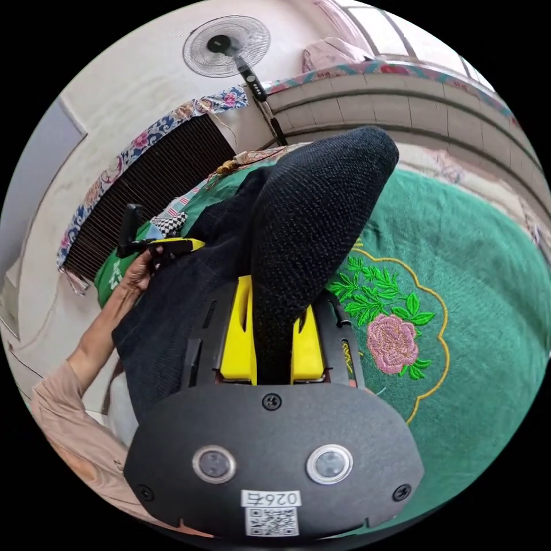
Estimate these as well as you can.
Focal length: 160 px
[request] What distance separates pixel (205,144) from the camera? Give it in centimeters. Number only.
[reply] 73.8
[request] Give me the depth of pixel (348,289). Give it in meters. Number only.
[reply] 0.171
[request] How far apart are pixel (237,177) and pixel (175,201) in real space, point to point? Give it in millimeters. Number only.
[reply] 503
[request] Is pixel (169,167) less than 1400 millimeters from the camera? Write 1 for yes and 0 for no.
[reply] 1
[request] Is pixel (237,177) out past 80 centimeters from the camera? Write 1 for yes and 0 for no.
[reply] 0
